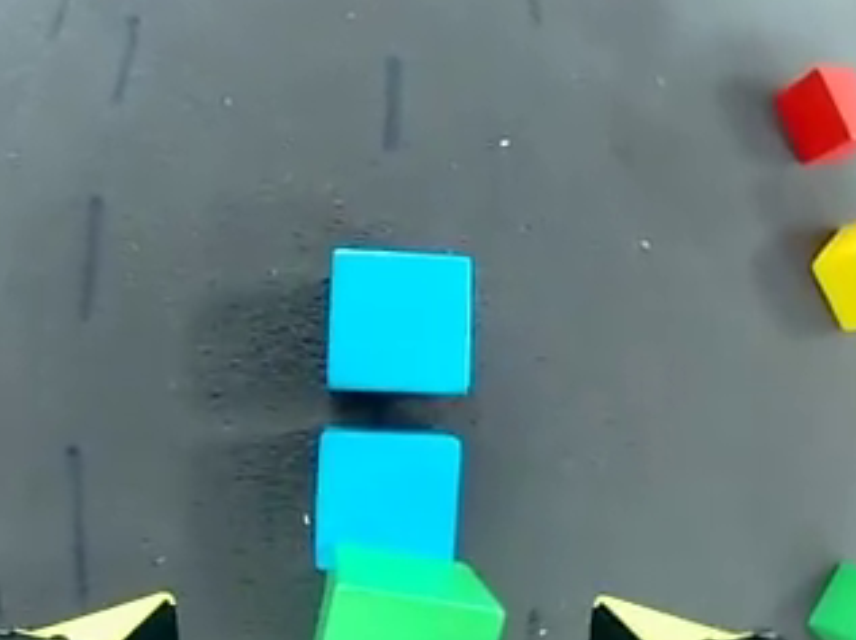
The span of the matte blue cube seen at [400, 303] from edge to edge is 3 cm.
